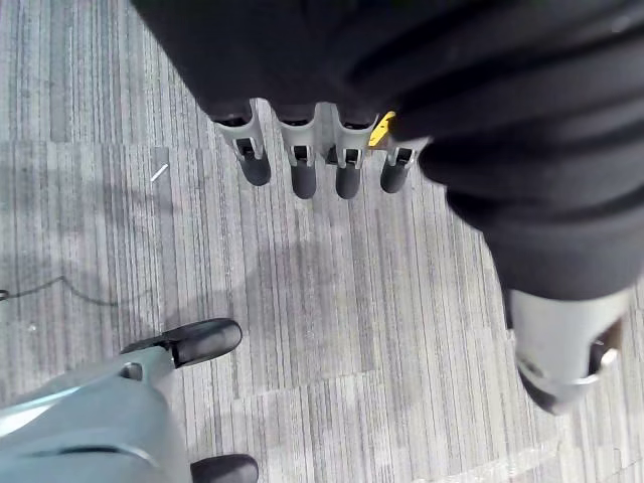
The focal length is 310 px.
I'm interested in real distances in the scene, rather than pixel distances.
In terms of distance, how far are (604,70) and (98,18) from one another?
797 mm

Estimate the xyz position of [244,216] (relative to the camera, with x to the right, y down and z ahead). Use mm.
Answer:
(-164, -82, 607)

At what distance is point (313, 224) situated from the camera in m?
0.646

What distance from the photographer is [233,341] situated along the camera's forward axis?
1.824ft

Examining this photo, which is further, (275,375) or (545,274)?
(275,375)

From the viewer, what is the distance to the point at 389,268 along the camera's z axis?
2.296 ft

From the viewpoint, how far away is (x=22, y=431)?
156 millimetres

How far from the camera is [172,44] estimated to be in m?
0.068

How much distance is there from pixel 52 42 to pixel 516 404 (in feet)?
4.133

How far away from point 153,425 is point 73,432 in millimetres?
42

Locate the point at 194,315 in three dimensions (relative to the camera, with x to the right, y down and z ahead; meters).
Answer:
(-0.240, 0.101, 0.564)

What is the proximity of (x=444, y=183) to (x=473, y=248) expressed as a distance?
80.1cm

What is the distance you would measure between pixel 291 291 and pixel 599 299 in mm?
577

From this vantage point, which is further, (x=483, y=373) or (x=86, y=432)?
(x=483, y=373)

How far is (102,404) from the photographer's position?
0.633ft

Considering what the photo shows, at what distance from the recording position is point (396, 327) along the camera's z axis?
0.698 m

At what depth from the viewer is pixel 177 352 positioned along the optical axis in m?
0.505

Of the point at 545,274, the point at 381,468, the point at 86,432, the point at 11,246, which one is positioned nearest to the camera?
the point at 545,274

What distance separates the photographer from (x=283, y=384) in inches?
23.98

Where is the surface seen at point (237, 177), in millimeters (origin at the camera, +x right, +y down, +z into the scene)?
(-174, -157, 603)

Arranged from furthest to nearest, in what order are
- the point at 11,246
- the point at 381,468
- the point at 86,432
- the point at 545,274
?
the point at 381,468
the point at 11,246
the point at 86,432
the point at 545,274

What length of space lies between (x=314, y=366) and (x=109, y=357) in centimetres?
35.6
